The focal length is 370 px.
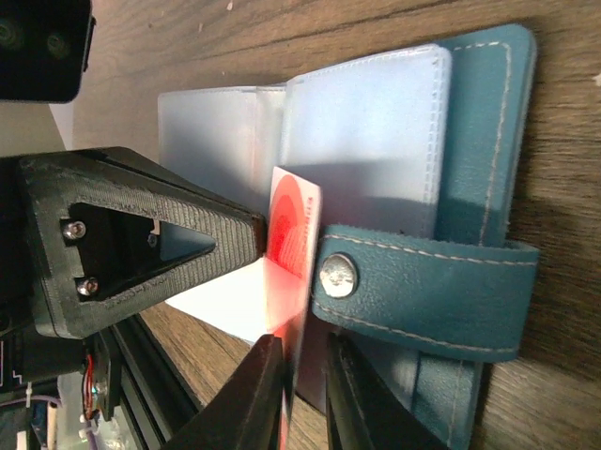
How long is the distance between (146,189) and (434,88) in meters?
0.09

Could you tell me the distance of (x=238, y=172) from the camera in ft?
0.45

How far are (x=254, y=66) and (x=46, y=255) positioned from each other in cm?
10.6

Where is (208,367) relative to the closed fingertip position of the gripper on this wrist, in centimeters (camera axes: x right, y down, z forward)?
(-4.8, 3.9, 9.4)

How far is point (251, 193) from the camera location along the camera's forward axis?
0.14 meters

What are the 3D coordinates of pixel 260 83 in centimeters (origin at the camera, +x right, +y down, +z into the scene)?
(-1.6, -5.8, 14.9)

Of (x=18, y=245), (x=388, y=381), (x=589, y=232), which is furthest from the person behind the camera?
(x=18, y=245)

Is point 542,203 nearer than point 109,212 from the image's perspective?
Yes

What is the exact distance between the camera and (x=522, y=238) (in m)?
0.07

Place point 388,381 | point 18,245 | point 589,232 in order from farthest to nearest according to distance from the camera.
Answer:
point 18,245, point 388,381, point 589,232

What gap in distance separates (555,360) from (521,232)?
2.5 cm

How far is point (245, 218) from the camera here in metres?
0.12

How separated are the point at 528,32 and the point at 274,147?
0.259 feet

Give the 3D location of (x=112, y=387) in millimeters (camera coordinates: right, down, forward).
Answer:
(-164, 143, 318)

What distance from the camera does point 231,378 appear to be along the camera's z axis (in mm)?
70

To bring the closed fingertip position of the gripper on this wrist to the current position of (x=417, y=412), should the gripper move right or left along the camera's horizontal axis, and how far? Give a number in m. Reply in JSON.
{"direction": "right", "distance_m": 0.026}

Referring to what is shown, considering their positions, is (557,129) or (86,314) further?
(86,314)

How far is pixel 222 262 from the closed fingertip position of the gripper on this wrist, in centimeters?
4.7

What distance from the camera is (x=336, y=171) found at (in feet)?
0.32

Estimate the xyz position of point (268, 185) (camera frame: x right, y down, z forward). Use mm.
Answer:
(-11, -14, 130)

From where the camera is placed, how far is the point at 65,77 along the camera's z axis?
0.14 metres

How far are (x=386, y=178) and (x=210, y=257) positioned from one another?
69mm

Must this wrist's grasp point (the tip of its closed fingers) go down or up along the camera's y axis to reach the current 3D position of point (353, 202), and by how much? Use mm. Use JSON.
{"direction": "up", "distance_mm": 40}

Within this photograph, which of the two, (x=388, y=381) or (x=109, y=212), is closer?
(x=388, y=381)

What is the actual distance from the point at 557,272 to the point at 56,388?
803 mm

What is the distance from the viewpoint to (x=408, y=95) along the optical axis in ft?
0.26

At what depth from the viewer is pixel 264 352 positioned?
0.08 metres
